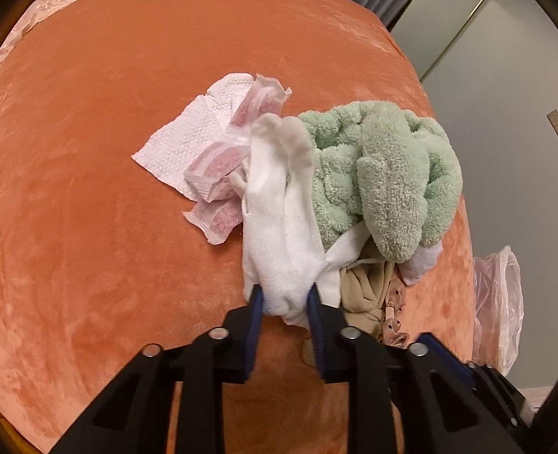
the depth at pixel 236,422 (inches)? 4.4in
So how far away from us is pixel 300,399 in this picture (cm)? 13.0cm
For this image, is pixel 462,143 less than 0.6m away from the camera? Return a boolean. false
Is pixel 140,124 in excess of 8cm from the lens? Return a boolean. true
